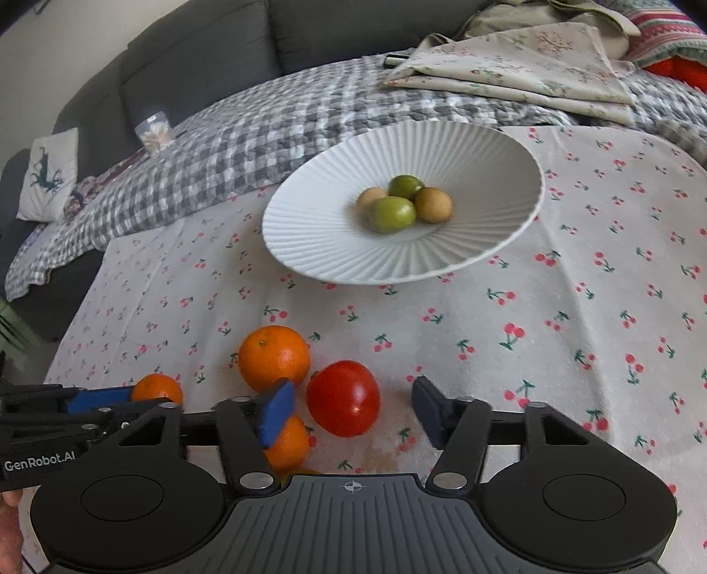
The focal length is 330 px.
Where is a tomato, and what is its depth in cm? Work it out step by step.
Pixel: (342, 393)
Endpoints: (325, 368), (365, 432)
Span in the image = √((365 − 325)² + (432 − 368)²) = 75 px
True span ≈ 3.8 cm
Depth = focal length × true span ÷ span in the image = 330 × 3.8 ÷ 75 = 16.7 cm
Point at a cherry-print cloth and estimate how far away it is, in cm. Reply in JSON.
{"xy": [587, 317], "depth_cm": 15.9}
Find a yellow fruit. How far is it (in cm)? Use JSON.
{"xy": [433, 204], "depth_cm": 22.7}
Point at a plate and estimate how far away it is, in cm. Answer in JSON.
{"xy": [315, 232], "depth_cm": 24.9}
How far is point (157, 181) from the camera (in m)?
0.41
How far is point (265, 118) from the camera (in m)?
0.38
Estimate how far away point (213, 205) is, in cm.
38.8
